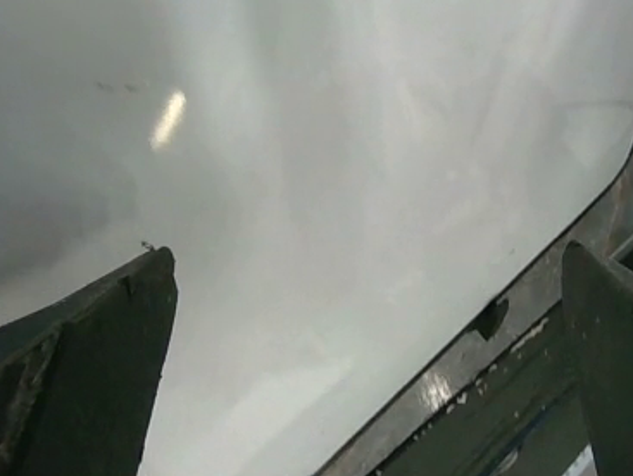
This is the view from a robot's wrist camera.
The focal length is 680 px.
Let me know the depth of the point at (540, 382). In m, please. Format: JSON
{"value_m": 0.481}

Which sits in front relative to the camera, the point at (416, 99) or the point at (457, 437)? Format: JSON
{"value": "point at (416, 99)"}

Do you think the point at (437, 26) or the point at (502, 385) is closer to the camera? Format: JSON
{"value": "point at (437, 26)"}

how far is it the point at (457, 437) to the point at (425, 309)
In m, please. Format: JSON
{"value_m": 0.143}

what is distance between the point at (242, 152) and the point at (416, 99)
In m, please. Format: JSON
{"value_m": 0.073}

